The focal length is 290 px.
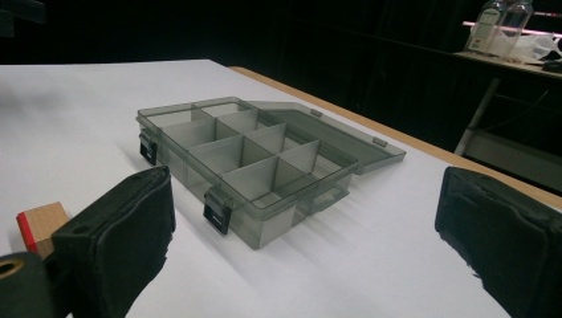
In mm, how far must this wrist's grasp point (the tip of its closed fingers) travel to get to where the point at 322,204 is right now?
115

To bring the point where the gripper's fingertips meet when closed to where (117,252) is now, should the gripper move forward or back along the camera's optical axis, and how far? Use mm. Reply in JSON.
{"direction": "back", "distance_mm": 52}

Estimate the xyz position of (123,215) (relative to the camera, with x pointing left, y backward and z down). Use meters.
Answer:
(0.034, -0.062, 0.012)

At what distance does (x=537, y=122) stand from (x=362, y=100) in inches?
30.69

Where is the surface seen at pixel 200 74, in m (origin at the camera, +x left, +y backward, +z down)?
(0.168, -0.607, -0.177)

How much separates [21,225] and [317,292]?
196 mm

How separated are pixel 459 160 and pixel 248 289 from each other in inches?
16.63

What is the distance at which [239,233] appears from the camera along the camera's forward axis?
0.724 feet

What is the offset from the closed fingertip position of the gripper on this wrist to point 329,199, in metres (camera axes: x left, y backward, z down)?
(-0.030, -0.116, 0.026)

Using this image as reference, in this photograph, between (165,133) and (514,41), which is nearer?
(165,133)

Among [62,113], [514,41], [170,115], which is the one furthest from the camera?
[514,41]

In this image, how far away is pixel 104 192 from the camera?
0.803 feet

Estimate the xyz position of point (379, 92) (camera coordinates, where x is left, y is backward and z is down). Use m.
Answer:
(-0.530, -1.537, -0.357)

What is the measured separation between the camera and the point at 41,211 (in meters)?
0.196

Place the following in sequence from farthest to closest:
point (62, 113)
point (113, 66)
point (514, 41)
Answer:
1. point (514, 41)
2. point (113, 66)
3. point (62, 113)

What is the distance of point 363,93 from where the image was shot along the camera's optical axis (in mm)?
1566

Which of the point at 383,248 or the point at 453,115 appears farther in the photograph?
the point at 453,115

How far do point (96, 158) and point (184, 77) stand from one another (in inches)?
12.84

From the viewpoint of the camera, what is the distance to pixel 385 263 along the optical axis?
22.5 cm

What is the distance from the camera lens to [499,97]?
4.461 ft

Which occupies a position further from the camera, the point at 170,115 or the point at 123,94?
the point at 123,94

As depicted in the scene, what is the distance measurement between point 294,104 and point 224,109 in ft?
0.478

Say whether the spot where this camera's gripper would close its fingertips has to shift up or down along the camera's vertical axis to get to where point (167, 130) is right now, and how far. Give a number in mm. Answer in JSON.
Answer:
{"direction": "up", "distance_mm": 34}

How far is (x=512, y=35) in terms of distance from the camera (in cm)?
93.7

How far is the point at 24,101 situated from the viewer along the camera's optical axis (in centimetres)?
37.3

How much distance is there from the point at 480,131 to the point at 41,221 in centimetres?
167.4

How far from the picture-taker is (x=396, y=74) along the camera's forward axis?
1.474 metres
